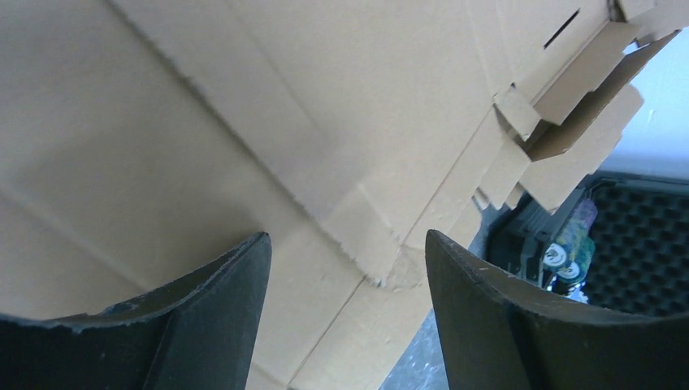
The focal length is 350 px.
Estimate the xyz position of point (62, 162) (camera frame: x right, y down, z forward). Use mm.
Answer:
(-82, -9, 99)

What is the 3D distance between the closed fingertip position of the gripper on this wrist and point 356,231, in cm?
3.9

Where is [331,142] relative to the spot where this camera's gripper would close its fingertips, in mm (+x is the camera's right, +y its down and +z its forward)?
(-7, -44, 19)

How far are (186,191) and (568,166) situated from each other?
31.1cm

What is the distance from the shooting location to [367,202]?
0.19 meters

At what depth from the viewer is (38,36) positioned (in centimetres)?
9.1

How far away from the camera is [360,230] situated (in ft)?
0.63

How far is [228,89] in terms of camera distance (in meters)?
0.13

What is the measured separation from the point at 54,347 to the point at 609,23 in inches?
16.46

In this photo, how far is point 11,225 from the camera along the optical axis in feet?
0.31

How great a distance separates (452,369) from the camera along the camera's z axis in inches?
4.35

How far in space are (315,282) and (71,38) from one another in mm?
132

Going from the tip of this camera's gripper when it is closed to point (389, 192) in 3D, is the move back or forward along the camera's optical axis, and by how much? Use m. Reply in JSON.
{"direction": "forward", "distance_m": 0.053}

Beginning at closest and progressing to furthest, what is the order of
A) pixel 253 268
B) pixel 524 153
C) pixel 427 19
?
pixel 253 268
pixel 427 19
pixel 524 153

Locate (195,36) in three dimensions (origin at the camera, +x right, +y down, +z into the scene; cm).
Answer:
(-5.2, -5.4, 11.8)

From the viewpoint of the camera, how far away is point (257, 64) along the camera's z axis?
136mm

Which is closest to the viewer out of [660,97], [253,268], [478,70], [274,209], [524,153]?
[253,268]

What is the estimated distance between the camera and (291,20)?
142 millimetres

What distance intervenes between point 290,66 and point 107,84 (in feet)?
0.22

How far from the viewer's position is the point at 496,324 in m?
0.08

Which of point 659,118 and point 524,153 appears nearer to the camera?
point 524,153

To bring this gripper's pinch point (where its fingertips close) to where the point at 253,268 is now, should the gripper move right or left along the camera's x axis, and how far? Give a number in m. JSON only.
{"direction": "left", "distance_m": 0.032}

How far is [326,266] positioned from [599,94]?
26.7cm

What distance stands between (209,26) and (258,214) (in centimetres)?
7.3

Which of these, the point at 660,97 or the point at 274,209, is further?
the point at 660,97

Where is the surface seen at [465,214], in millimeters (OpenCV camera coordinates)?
(84, 13, 254)
